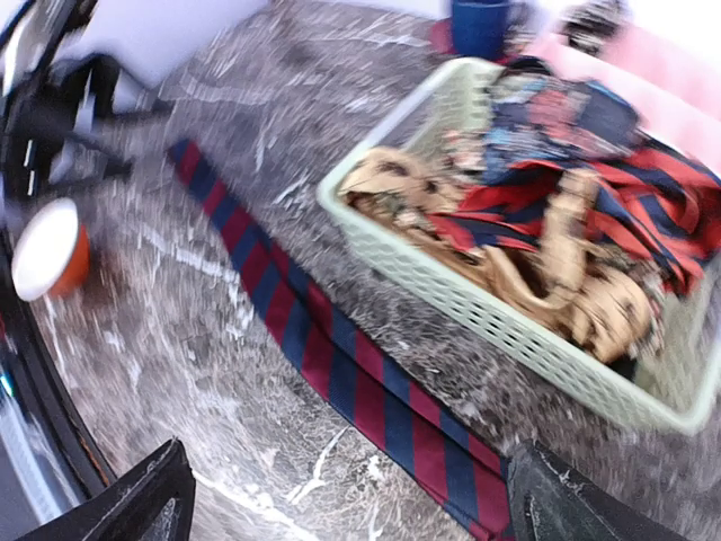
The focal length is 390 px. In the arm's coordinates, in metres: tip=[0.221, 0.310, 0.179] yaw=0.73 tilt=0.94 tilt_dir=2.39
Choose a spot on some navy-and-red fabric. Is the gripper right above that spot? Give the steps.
Navy-and-red fabric: at (364, 383)
Spot straight below the gripper: (383, 461)
Error right in the picture ≈ -0.012 m
Error up in the picture ≈ 0.058 m
Picture right, in the arm's axes = (cos(yaw), sin(yaw)) = (cos(0.73), sin(0.73)) = (0.745, 0.667)
Picture up, in the arm's axes = (-sin(yaw), cos(yaw)) = (-0.667, 0.745)
Move = error right × picture right + error up × picture up = -0.012 × (0.745, 0.667) + 0.058 × (-0.667, 0.745) = (-0.048, 0.035) m
Goal = tip + move = (0.221, 0.310) + (-0.048, 0.035) = (0.173, 0.345) m
Length of the move = √((-0.048)² + 0.035²) = 0.059 m
Lined up (within 0.02 m)? 0.059 ≥ 0.02, so no
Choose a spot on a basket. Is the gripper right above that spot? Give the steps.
Basket: at (671, 397)
Spot straight below the gripper: (383, 461)
Error right in the picture ≈ 0.199 m
Error up in the picture ≈ 0.014 m
Picture right, in the arm's axes = (cos(yaw), sin(yaw)) = (cos(0.73), sin(0.73)) = (0.745, 0.667)
Picture up, in the arm's axes = (-sin(yaw), cos(yaw)) = (-0.667, 0.745)
Move = error right × picture right + error up × picture up = 0.199 × (0.745, 0.667) + 0.014 × (-0.667, 0.745) = (0.139, 0.143) m
Goal = tip + move = (0.221, 0.310) + (0.139, 0.143) = (0.360, 0.453) m
Length of the move = √(0.139² + 0.143²) = 0.199 m
Lined up (within 0.02 m)? 0.199 ≥ 0.02, so no
